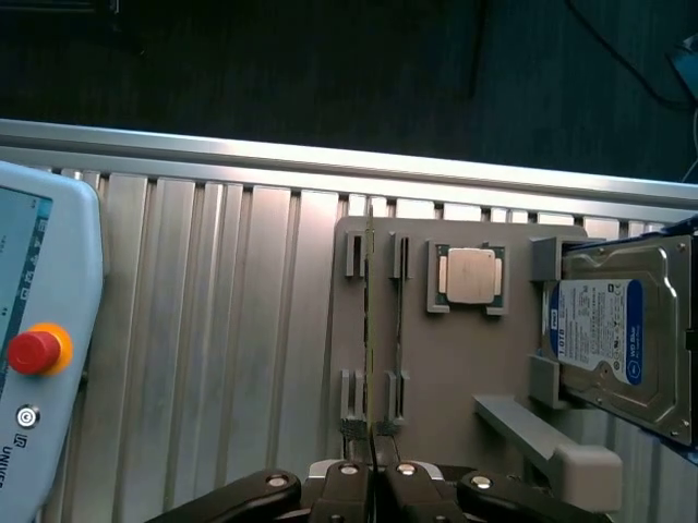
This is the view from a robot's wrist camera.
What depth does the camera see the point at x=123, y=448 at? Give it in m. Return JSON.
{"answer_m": 0.341}
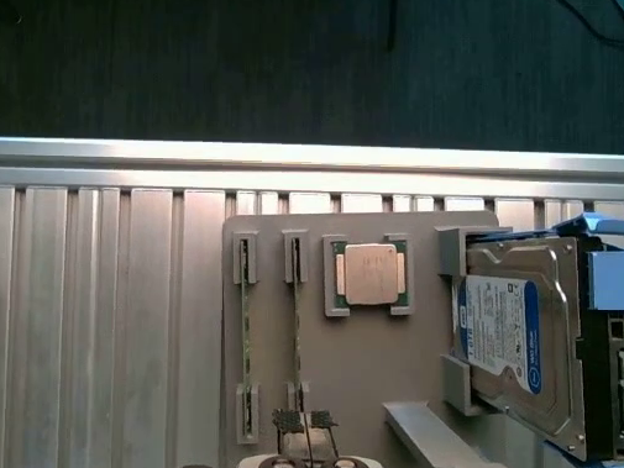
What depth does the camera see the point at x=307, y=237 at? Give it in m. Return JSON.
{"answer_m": 0.359}
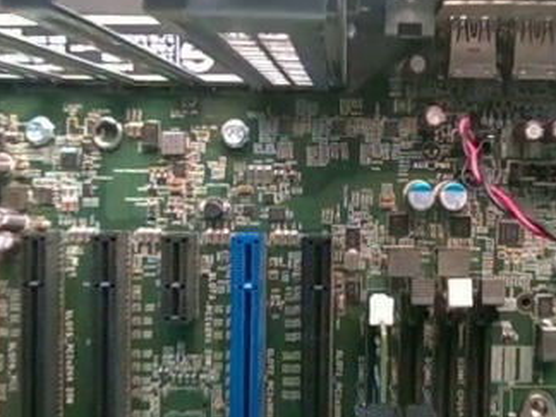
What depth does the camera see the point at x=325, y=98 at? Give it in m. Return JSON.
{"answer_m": 0.204}
